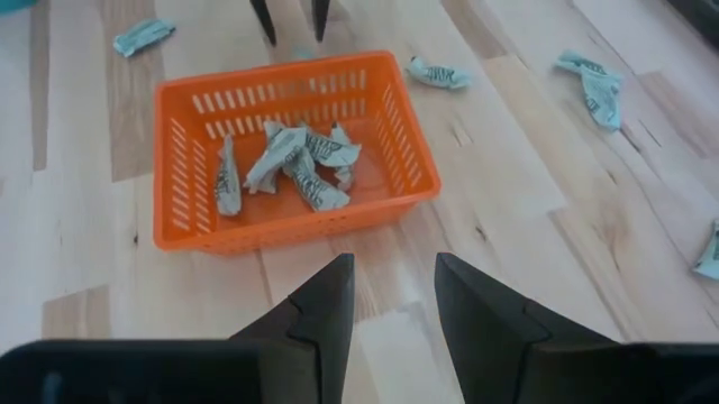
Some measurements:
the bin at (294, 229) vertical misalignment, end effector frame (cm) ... down: 2.8
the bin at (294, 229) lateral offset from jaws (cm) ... left: 4.7
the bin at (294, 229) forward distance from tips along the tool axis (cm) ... 8.8
